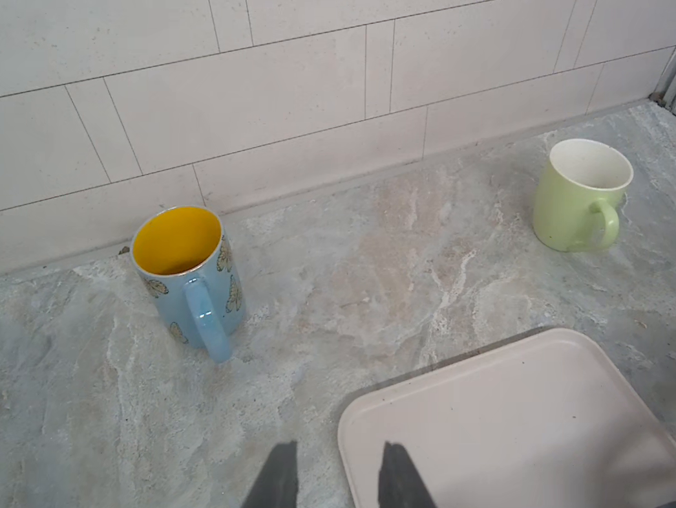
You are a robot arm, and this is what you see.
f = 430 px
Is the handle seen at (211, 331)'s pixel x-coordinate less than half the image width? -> yes
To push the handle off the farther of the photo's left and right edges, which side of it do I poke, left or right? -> left
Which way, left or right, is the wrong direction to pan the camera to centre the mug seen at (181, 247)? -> right
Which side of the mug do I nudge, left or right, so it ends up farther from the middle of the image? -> right
